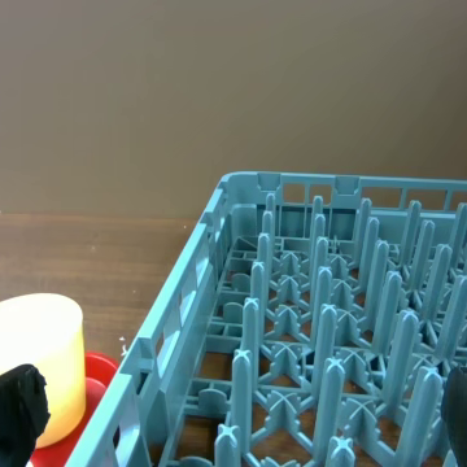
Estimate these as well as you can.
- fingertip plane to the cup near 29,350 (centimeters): 13.1
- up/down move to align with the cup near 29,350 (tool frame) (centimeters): down: 10.1
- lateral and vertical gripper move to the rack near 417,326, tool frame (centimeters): right: 11.3; down: 9.9
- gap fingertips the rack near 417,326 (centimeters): 21.5
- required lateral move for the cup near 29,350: left
